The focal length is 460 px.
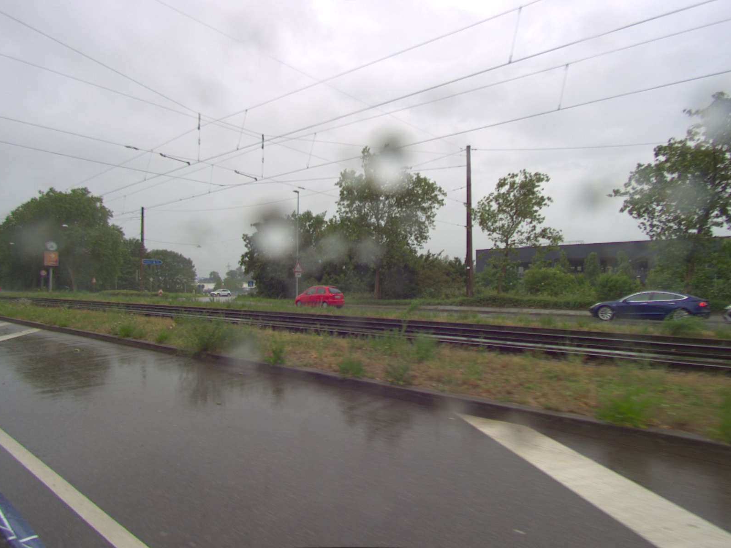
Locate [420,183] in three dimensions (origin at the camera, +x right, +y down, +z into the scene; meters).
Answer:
(4.49, -7.22, 37.63)

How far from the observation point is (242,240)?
6851cm

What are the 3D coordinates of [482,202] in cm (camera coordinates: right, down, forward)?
(795, -476, 3119)

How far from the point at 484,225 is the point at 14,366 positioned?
26.5 meters

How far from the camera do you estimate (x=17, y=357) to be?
9.27m

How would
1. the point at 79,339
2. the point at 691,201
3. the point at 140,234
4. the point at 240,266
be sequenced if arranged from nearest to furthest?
the point at 79,339 < the point at 691,201 < the point at 140,234 < the point at 240,266

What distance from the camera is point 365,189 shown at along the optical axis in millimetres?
39024

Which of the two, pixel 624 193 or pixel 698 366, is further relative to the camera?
pixel 624 193

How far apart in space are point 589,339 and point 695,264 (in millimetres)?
18125

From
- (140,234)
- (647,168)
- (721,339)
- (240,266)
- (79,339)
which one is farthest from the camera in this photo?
(240,266)

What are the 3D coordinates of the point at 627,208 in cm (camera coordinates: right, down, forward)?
(1431, -351, 2532)

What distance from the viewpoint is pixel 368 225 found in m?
38.6

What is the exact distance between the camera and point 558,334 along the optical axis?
1259 cm

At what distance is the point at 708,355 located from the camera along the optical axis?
9993mm

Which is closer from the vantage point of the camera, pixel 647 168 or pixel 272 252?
pixel 647 168

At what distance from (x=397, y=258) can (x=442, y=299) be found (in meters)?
4.71

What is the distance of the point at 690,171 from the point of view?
74.6ft

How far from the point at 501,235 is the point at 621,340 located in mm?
20461

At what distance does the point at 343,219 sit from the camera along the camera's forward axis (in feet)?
127

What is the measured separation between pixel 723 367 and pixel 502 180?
23047mm

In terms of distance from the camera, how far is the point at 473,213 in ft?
101

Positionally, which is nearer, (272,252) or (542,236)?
(542,236)

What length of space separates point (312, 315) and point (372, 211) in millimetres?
19730
